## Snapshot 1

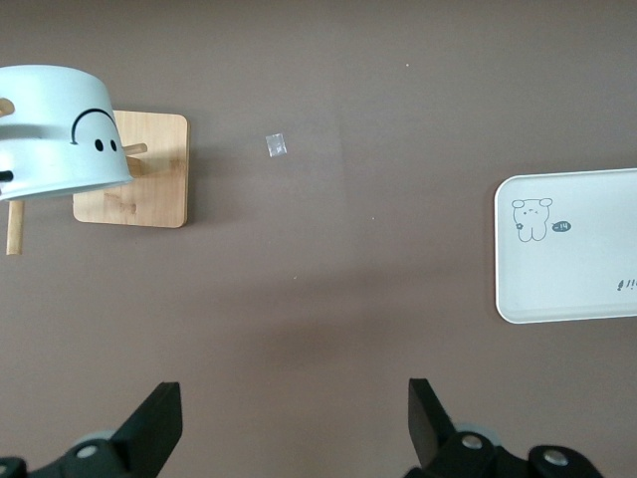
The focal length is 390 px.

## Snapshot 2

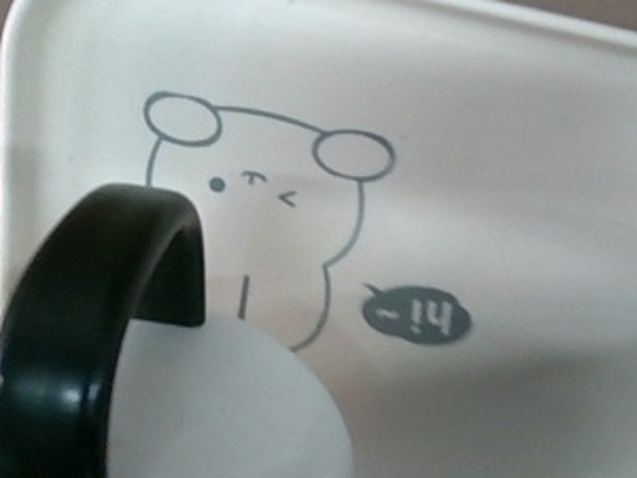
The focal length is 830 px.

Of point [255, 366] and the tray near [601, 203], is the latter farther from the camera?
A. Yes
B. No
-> A
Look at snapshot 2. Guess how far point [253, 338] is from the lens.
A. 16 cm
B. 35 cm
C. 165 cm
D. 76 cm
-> A
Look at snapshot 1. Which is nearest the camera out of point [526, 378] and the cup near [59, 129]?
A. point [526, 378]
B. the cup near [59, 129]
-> B
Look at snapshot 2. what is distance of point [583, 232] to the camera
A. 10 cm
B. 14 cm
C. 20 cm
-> C
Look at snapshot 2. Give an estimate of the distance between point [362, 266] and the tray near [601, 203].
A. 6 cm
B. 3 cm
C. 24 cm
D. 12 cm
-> A
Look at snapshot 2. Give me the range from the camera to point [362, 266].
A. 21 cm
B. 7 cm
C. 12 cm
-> A
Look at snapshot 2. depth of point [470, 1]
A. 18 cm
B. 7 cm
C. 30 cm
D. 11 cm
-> A
